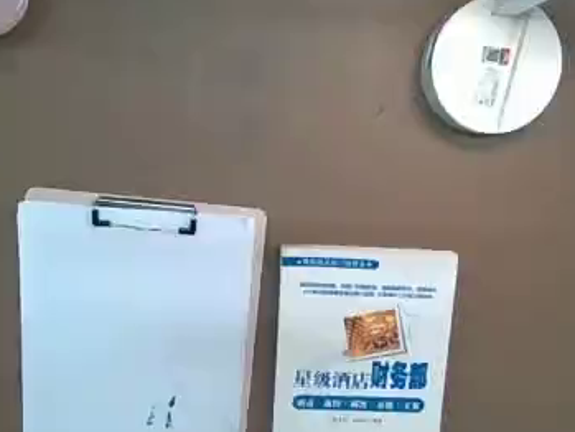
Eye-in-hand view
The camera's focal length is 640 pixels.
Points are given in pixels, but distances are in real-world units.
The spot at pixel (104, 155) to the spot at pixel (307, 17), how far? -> 22.1 centimetres.
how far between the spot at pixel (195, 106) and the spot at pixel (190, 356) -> 23.8 centimetres.
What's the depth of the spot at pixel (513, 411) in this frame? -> 64.9 centimetres.
